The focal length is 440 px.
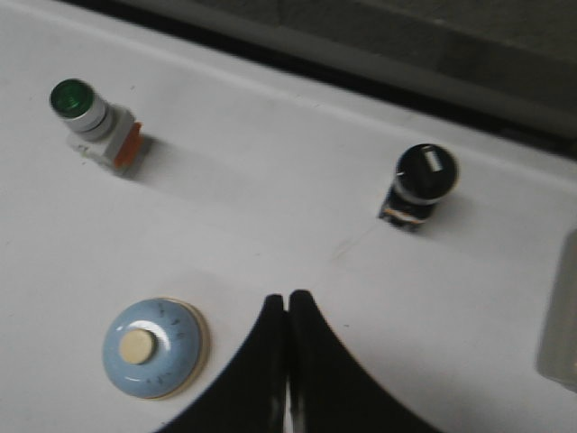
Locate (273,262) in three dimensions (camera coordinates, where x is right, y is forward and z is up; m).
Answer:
(-0.008, 0.309, -0.040)

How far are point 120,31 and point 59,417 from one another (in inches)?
11.56

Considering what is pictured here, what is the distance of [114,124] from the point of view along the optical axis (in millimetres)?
291

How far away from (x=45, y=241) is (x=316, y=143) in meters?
0.21

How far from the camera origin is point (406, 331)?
0.957ft

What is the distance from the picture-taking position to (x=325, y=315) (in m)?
0.30

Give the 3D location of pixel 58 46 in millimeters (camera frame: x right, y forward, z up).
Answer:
(-188, 371, 132)

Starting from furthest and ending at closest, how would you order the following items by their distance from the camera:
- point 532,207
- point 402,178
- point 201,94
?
point 201,94, point 532,207, point 402,178

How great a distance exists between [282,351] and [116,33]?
1.191ft

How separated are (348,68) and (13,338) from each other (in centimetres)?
30.2

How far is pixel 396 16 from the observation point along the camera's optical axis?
10.04 inches

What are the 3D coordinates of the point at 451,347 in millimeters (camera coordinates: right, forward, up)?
(107, 288, -91)

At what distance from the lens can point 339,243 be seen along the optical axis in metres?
0.31

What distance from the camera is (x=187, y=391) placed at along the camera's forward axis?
0.938 feet

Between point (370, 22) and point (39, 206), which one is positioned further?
point (39, 206)

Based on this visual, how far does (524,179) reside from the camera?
0.32 metres

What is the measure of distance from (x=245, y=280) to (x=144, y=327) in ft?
0.24

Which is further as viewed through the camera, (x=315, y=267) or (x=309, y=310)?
(x=315, y=267)

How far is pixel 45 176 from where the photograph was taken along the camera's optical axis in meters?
0.34

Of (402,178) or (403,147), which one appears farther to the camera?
(403,147)

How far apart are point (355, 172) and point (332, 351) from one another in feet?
0.83

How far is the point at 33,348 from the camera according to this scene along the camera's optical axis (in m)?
0.30

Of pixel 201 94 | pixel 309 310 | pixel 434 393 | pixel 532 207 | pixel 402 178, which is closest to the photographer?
pixel 309 310
